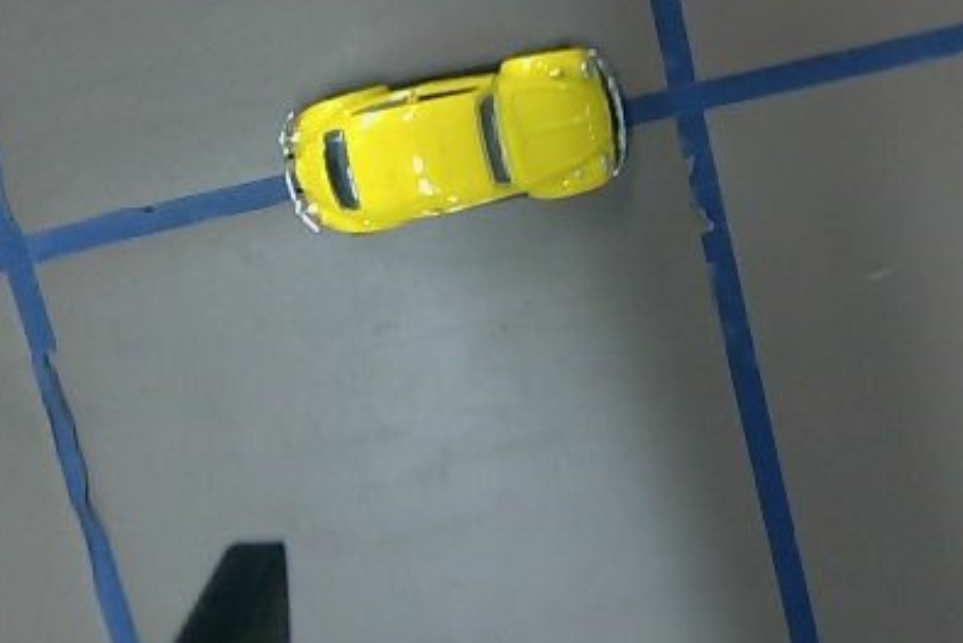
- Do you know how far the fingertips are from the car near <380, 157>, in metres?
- Around 0.197 m to the car near <380, 157>.
